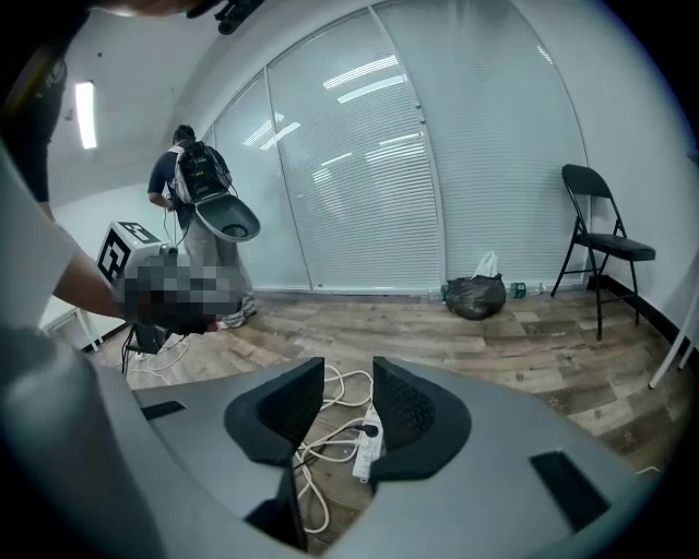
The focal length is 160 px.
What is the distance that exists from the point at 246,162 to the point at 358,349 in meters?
2.012

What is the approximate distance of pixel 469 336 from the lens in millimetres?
631

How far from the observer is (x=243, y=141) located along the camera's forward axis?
128.5cm

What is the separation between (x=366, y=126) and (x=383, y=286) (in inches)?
44.49

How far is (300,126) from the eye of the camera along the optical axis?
3.315ft

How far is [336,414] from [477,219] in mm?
1174

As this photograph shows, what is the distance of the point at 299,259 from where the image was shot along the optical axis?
4.894 feet

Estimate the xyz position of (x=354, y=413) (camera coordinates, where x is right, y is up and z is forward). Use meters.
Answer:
(0.020, -0.439, 0.443)

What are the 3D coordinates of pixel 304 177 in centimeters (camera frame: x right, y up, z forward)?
(-35.0, 79.0, 117.1)

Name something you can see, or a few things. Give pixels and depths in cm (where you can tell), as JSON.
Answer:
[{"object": "strip", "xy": [364, 453]}, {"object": "black bag", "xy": [475, 296], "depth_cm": 70.9}, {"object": "folding chair", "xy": [603, 236]}]

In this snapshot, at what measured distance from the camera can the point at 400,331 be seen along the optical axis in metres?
0.799

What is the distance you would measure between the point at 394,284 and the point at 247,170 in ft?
6.015

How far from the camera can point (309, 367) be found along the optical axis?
9.1cm

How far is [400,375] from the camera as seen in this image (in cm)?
7.9

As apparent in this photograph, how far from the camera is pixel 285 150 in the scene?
114.2 cm

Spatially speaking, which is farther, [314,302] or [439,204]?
[314,302]

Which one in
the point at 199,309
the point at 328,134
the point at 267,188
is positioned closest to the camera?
the point at 199,309
